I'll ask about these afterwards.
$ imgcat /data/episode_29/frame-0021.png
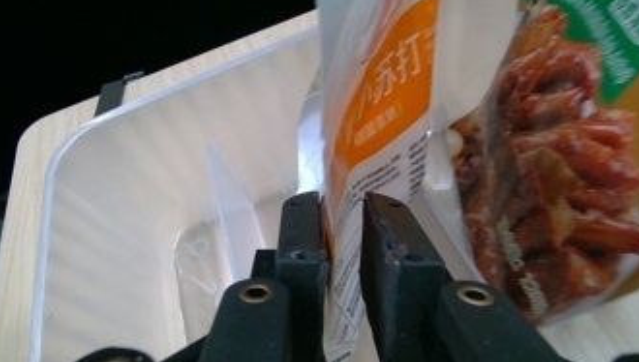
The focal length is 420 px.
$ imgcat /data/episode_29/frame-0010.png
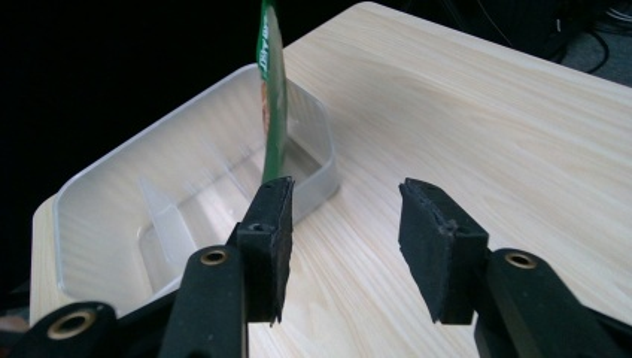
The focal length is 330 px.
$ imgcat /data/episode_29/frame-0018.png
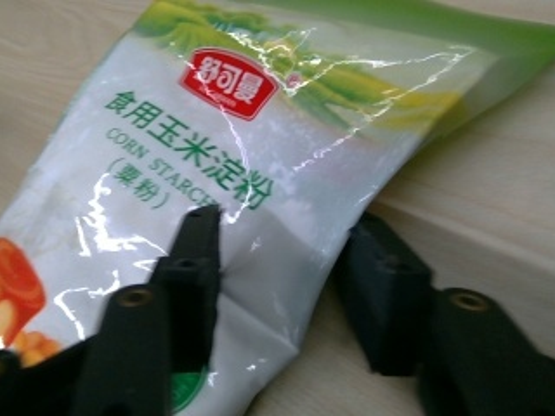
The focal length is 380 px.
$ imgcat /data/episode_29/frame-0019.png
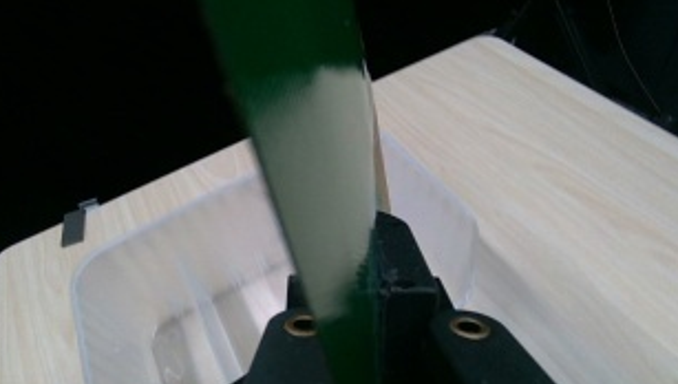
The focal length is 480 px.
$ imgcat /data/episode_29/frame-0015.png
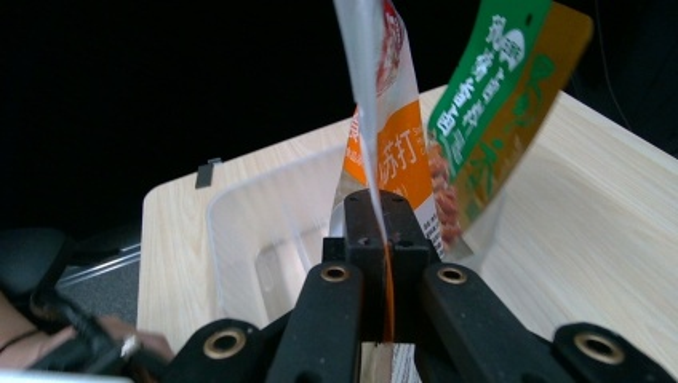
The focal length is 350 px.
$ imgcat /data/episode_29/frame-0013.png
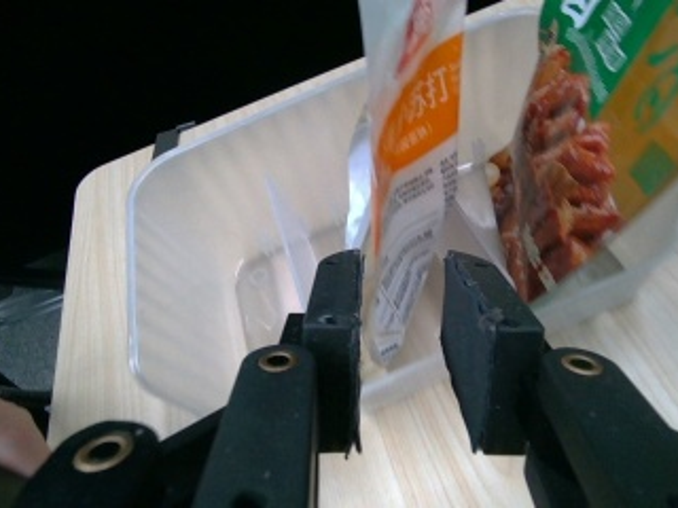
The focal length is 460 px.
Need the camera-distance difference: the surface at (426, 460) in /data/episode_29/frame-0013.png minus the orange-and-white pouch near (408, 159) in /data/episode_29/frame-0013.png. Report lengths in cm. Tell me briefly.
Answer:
Estimated 3.2 centimeters.
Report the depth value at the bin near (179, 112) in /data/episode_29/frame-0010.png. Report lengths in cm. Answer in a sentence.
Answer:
The depth is 32.6 centimeters.
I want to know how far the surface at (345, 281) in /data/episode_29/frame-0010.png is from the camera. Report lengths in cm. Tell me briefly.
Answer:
Roughly 26.8 centimeters.
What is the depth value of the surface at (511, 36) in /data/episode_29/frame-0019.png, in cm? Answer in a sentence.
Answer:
It's about 139.0 centimeters away.
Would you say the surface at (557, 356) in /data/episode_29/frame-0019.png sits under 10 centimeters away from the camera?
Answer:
nope
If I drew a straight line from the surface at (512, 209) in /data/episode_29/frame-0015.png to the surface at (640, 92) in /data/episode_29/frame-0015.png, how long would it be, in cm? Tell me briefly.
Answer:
Roughly 116.1 centimeters.
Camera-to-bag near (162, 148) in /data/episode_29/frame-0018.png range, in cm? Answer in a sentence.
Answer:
I'd say 10.5 centimeters.
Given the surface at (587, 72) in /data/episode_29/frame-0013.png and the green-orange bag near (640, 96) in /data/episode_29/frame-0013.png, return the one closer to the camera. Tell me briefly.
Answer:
Looks like the green-orange bag near (640, 96) in /data/episode_29/frame-0013.png.
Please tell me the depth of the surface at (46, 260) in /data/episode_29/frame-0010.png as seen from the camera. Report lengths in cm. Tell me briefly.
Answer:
Maybe 38.3 centimeters.
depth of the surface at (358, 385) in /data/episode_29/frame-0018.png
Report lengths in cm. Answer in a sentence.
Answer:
The camera is 10.5 centimeters from the surface at (358, 385) in /data/episode_29/frame-0018.png.
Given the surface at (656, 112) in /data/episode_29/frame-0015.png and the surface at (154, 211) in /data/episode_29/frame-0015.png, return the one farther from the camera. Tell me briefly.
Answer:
The surface at (656, 112) in /data/episode_29/frame-0015.png, I'd say.
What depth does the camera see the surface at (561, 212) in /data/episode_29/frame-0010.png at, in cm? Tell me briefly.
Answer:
Approximately 25.2 centimeters.
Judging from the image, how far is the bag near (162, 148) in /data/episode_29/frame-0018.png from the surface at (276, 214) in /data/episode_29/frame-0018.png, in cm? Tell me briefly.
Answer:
4.0 centimeters
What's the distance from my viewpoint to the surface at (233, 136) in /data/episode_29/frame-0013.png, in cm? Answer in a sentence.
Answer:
I'd estimate 24.6 centimeters.
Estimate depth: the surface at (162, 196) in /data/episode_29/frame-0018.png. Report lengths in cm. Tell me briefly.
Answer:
9.7 centimeters.
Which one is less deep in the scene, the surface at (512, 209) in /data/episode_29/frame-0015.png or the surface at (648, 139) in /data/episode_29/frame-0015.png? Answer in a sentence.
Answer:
The closer one is the surface at (512, 209) in /data/episode_29/frame-0015.png.
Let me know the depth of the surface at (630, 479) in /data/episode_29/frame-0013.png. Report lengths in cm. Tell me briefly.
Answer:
4.7 centimeters from the camera.
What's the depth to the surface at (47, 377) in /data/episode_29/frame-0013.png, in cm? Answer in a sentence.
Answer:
The surface at (47, 377) in /data/episode_29/frame-0013.png sits about 112.0 centimeters away.
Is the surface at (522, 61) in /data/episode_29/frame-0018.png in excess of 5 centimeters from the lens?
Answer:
yep
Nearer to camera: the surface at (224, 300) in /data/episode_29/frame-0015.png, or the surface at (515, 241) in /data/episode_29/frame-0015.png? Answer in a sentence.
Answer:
It's the surface at (224, 300) in /data/episode_29/frame-0015.png.
